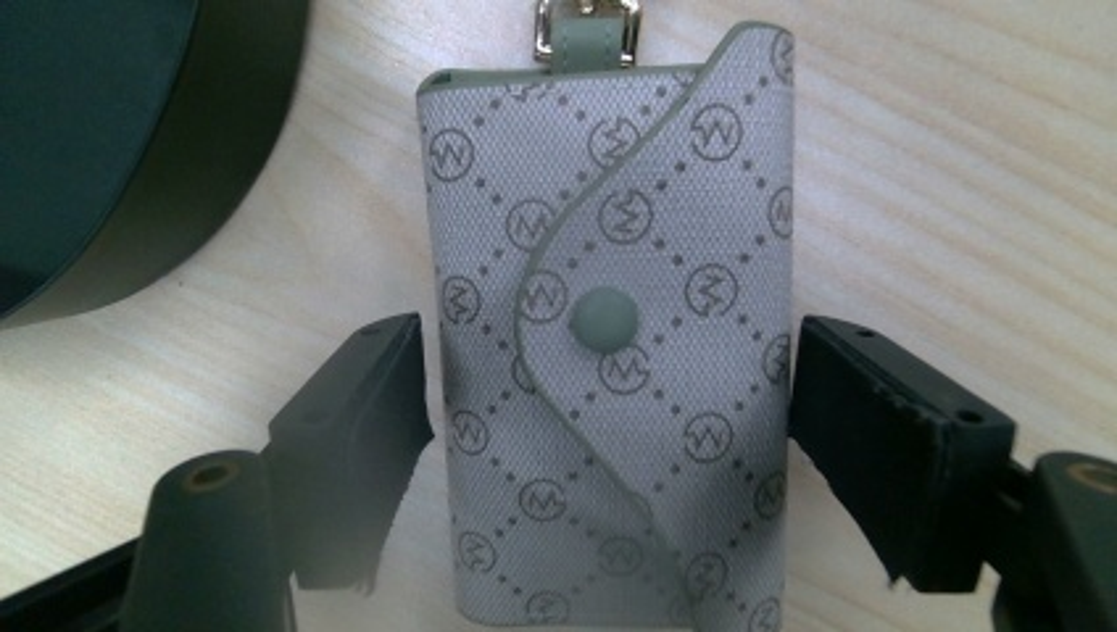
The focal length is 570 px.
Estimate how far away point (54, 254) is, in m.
0.120
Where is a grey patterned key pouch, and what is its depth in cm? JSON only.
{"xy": [620, 343], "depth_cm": 9.1}
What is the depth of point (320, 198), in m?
0.117
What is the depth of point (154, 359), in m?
0.125
